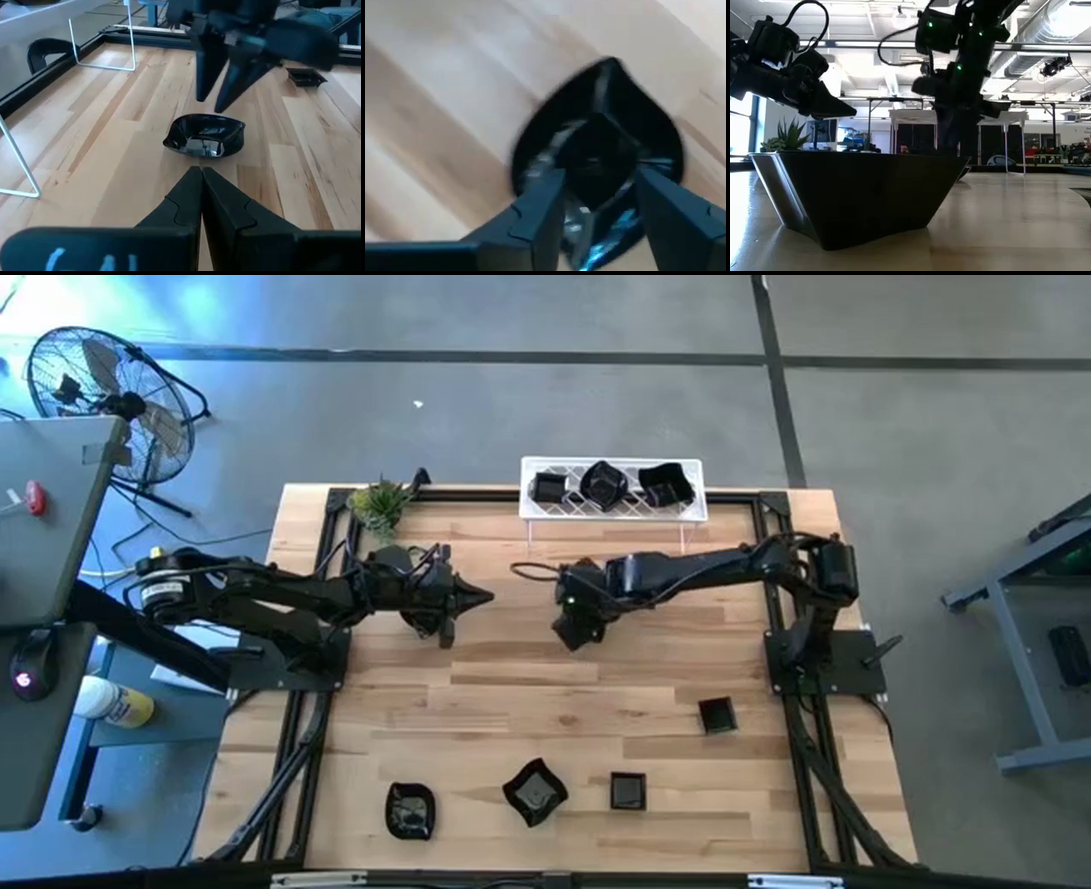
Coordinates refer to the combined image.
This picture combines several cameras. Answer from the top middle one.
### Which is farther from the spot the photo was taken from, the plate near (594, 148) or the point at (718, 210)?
the plate near (594, 148)

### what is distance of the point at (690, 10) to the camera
159 millimeters

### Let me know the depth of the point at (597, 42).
167 millimeters

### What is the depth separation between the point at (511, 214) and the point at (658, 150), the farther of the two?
55 millimeters

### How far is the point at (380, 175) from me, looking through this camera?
188 millimeters

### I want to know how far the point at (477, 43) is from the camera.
178 millimeters

